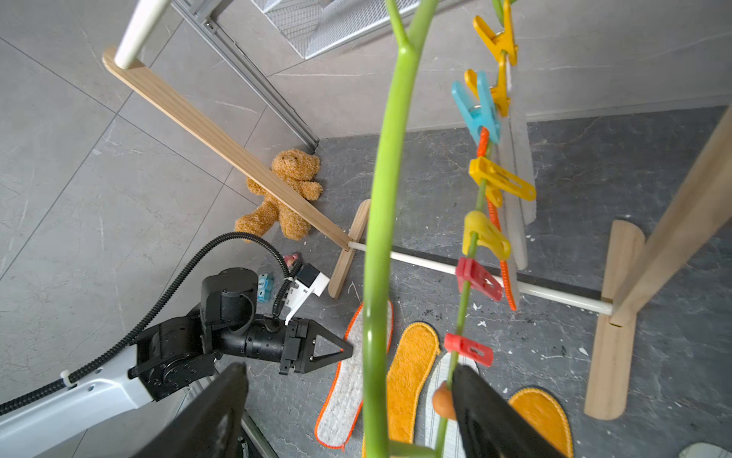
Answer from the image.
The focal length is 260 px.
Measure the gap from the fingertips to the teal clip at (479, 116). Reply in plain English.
From the end effector fingertips to the teal clip at (479, 116) it is 0.183 metres.
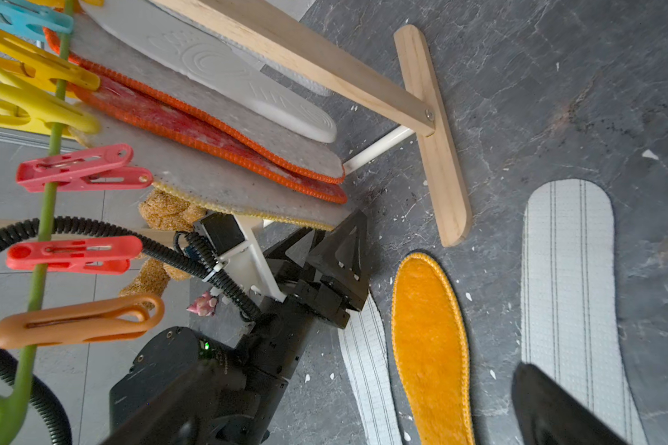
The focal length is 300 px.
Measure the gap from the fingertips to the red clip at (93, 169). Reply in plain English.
From the end effector fingertips to the red clip at (93, 169) it is 0.175 metres.
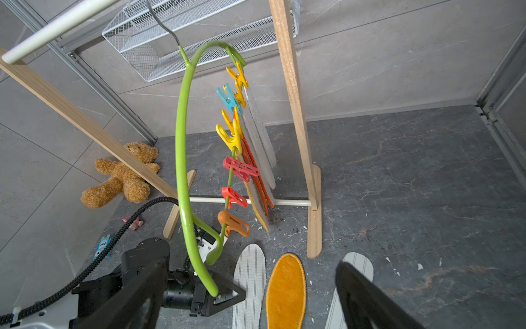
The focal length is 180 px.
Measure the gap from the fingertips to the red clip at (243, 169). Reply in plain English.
From the end effector fingertips to the red clip at (243, 169) it is 0.185 metres.
